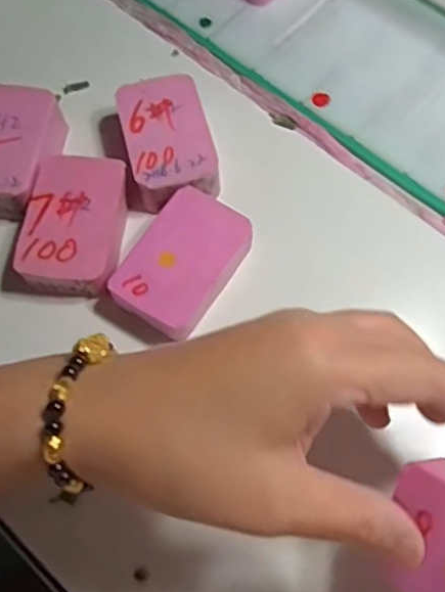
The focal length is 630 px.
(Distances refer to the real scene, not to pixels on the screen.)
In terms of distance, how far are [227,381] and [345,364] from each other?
37 millimetres

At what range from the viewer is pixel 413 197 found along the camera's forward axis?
349mm

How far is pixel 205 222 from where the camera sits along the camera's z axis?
320mm

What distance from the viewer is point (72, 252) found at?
0.32 m

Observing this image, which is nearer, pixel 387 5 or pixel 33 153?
pixel 33 153

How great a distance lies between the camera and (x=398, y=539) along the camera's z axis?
21.0 centimetres

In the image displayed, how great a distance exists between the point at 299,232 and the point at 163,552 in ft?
0.59

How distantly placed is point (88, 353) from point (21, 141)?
0.547 ft

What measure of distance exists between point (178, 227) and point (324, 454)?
132mm

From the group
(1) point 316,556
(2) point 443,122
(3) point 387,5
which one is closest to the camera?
(1) point 316,556

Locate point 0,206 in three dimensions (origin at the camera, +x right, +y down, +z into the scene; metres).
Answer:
(-0.119, -0.049, 0.342)

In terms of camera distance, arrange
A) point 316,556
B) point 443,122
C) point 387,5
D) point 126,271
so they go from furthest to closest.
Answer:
point 387,5 > point 443,122 > point 126,271 > point 316,556

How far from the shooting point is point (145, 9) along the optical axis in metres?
0.40

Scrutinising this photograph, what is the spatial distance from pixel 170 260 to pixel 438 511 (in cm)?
16.8

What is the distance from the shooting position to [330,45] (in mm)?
380

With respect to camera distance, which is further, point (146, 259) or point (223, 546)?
point (146, 259)

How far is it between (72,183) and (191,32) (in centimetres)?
13.8

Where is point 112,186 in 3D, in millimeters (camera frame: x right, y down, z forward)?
(-58, -58, 330)

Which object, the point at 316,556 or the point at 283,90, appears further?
the point at 283,90

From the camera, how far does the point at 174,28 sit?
0.40m

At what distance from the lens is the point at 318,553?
11.09 inches

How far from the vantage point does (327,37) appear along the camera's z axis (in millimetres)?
383

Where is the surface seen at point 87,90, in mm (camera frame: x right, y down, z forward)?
(-83, -127, 385)
